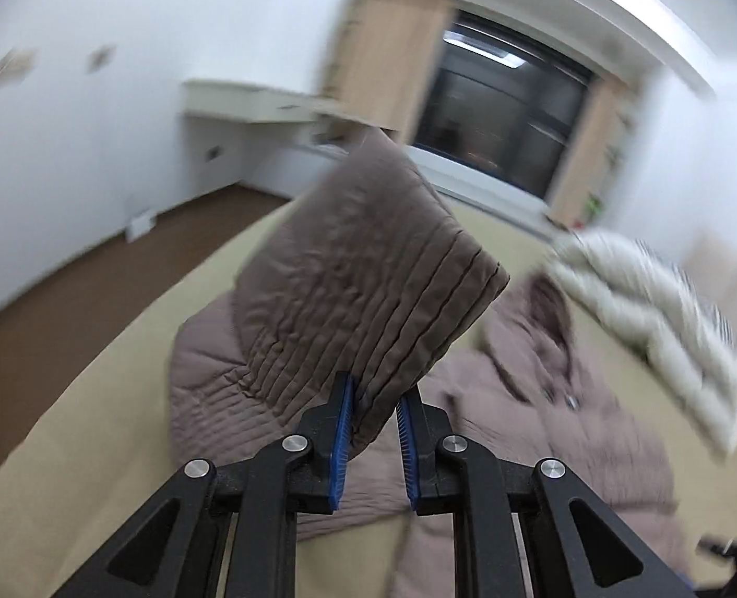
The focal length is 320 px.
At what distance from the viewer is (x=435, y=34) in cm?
218.1

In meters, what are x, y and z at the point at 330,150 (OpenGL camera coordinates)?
(-0.274, 1.046, -2.122)

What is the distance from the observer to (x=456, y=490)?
62 mm

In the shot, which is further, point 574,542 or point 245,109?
point 245,109

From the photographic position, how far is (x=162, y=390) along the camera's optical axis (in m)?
0.260

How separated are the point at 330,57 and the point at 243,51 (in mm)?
928

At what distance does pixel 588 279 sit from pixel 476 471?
1.110 m

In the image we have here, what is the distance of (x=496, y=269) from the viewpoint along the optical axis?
8.8 cm

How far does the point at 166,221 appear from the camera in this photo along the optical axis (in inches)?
65.62

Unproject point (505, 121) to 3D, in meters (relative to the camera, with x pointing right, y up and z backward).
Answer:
(1.391, 1.825, -2.762)

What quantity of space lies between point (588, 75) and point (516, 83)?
0.915 m

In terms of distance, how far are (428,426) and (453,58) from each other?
351.1 cm

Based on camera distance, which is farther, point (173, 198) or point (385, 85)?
point (385, 85)

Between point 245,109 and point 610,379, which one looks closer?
point 610,379

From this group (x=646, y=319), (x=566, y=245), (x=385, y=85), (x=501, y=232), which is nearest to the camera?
(x=646, y=319)

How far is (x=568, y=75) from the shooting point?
2330mm

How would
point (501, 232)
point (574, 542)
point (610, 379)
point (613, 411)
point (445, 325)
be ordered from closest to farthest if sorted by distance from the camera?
point (574, 542), point (445, 325), point (613, 411), point (610, 379), point (501, 232)

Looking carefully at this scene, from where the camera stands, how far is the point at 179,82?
1223mm

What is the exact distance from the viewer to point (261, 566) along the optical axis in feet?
0.128

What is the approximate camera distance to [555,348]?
490mm

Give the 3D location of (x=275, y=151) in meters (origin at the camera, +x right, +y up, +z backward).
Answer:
(-0.694, 1.091, -2.173)

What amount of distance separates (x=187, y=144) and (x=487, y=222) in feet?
5.696

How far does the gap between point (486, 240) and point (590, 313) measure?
448 mm
